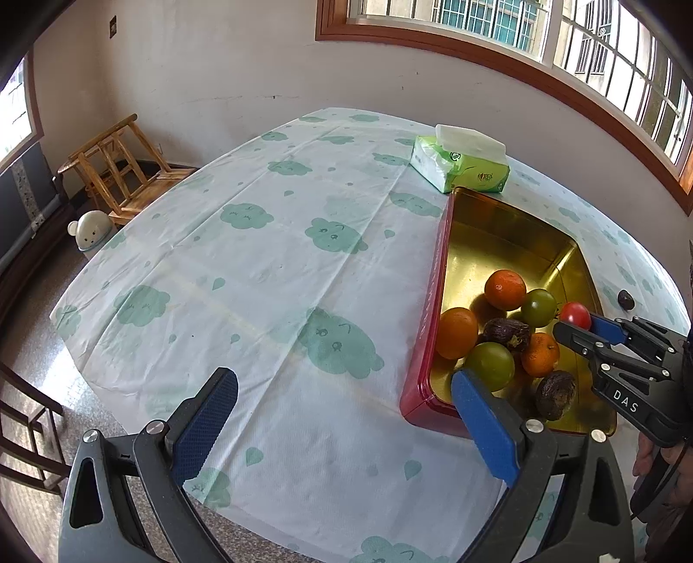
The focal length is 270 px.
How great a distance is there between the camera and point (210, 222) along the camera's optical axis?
0.882 feet

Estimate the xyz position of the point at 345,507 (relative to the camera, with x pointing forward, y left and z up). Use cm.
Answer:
(12.4, -0.1, -12.9)

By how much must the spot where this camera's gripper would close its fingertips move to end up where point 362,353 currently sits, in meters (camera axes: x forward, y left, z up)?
(0.058, -0.013, -0.008)

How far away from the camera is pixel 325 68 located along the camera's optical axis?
2.286 ft

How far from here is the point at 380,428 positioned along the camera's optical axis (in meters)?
0.157

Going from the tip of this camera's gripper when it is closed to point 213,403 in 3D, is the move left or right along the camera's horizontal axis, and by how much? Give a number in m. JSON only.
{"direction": "left", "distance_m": 0.048}

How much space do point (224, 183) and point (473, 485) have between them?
1.403ft

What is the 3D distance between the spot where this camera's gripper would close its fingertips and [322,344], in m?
0.062

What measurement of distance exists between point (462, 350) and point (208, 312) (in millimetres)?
198

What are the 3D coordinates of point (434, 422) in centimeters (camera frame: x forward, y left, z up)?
(14.1, -5.4, -7.7)

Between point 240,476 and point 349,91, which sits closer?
point 240,476

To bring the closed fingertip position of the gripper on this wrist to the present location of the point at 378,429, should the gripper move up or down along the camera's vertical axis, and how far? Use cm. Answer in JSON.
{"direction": "down", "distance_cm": 5.3}

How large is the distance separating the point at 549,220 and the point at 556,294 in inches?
7.56

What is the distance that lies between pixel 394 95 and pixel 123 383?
969 mm

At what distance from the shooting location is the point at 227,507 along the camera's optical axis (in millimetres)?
115

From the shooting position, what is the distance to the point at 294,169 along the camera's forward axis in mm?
348

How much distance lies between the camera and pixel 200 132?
1.129 metres

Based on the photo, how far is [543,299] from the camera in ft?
0.623

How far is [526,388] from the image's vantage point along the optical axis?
0.565 feet

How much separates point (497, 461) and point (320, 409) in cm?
12.2

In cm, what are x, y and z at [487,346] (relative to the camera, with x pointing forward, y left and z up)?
(16.3, -9.8, -3.6)

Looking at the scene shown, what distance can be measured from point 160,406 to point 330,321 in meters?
0.149

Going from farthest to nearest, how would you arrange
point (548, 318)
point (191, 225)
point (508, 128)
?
point (508, 128) → point (191, 225) → point (548, 318)

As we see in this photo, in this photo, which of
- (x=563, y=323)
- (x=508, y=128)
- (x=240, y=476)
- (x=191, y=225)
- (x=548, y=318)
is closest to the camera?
(x=240, y=476)

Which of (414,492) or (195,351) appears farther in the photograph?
(195,351)

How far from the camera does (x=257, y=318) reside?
7.88 inches

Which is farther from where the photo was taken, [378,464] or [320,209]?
[320,209]
